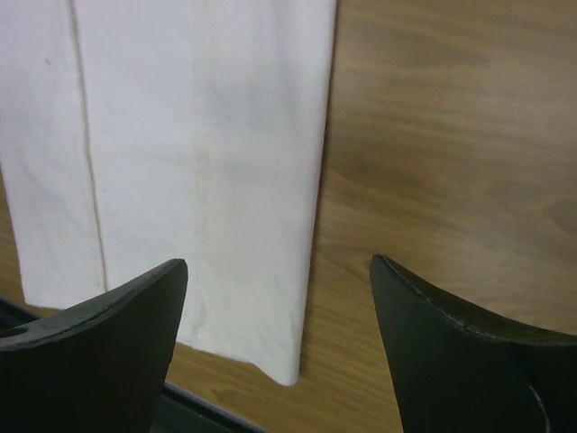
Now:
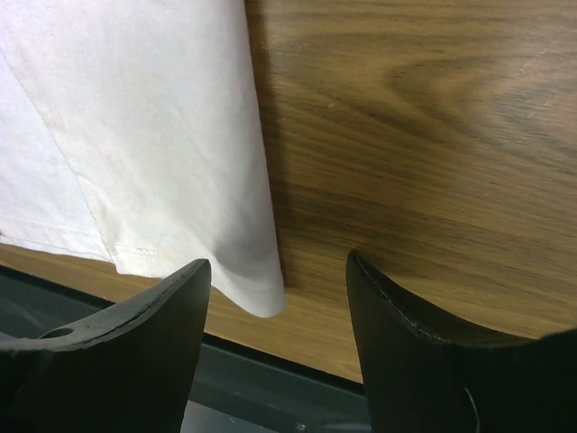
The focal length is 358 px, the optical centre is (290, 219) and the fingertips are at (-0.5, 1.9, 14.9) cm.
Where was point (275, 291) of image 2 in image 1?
[294, 368]
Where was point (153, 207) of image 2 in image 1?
[236, 307]
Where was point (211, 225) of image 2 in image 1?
[268, 320]
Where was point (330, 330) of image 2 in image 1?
[319, 409]
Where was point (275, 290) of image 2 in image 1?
[295, 366]
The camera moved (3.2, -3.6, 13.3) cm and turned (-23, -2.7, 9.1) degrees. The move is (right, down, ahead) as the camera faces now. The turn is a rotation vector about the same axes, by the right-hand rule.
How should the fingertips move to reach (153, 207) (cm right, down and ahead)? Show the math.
In image 1: (236, 307)
Lens distortion: small
With the camera's turn undone = (236, 307) rotated by (23, 2.7, -9.1) degrees = (257, 168)
Parallax in x = 257 − 153 = 104 px
Pixels from centre = 257 − 290 = -33 px
Depth = (focal length × move right − pixels from centre × move ahead) ÷ parallax = (358 × 3.2 − (-33) × 13.3) ÷ 104 = (1145.6 − (-438.9)) ÷ 104 = 1584.5 ÷ 104 = 15.2 cm
Right of the camera = (x − centre x) × depth ÷ focal length = (153 − 290) × 15.2 ÷ 358 = -5.8 cm
Down from the camera = (y − centre y) × depth ÷ focal length = (207 − 219) × 15.2 ÷ 358 = -0.5 cm
Offset = (right, down, depth) − fingertips = (-5.8, -0.5, 15.2) − (-0.5, 1.9, 14.9) = (-5.3, -2.4, 0.3) cm
Between the fingers? no
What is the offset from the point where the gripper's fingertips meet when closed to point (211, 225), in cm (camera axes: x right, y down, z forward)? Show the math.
In image 1: (268, 320)
Lens distortion: small
With the camera's turn undone = (268, 320) rotated by (23, 2.7, -9.1) degrees = (290, 175)
Parallax in x = 290 − 211 = 79 px
Pixels from centre = 290 − 290 = 0 px
Depth = (focal length × move right − pixels from centre × move ahead) ÷ parallax = (358 × 3.2 − 0 × 13.3) ÷ 79 = (1145.6 − 0) ÷ 79 = 1145.6 ÷ 79 = 14.5 cm
Right of the camera = (x − centre x) × depth ÷ focal length = (211 − 290) × 14.5 ÷ 358 = -3.2 cm
Down from the camera = (y − centre y) × depth ÷ focal length = (225 − 219) × 14.5 ÷ 358 = 0.2 cm
Offset = (right, down, depth) − fingertips = (-3.2, 0.2, 14.5) − (-0.5, 1.9, 14.9) = (-2.7, -1.7, -0.4) cm
Between the fingers? maybe
